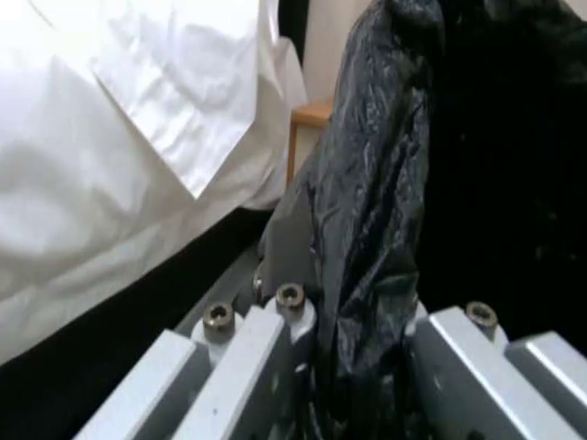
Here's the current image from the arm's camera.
**Point to a glossy black liner, then give the depth in cm. If it isn't there, say 'unknown'.**
[371, 207], 10.6 cm

**At what distance from the camera does the point at [267, 365] appear?**
The depth is 8.0 cm.

